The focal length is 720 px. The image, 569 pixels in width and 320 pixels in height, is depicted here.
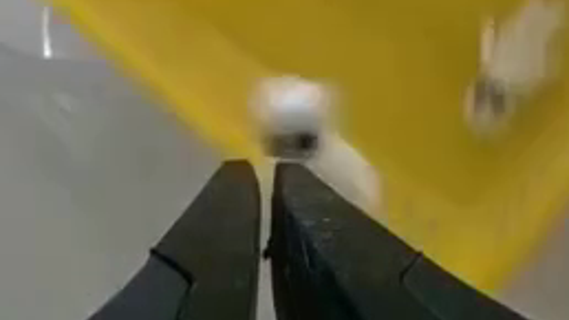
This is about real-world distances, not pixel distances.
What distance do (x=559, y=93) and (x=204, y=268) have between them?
0.136m

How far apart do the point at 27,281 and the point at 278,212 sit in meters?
0.177

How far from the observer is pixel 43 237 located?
0.806 ft

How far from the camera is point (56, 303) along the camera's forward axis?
242 mm

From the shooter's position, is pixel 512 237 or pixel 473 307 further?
pixel 512 237

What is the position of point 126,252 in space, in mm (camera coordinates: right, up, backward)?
(-52, -30, -234)

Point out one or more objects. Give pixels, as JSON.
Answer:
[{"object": "small white trinket", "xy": [292, 109]}]

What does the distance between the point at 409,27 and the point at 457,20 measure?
13mm

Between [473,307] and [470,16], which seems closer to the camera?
[473,307]

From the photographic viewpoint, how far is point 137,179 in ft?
0.770

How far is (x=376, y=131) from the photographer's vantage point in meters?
0.204

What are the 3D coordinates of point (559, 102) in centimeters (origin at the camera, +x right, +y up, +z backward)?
(6.7, 1.5, -18.4)

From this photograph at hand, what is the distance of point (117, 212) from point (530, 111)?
130 mm

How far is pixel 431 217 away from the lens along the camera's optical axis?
196 mm

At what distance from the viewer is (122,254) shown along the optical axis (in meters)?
0.235

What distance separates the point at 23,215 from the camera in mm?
250

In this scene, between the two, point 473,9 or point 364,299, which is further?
point 473,9

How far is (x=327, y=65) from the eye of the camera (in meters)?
0.210
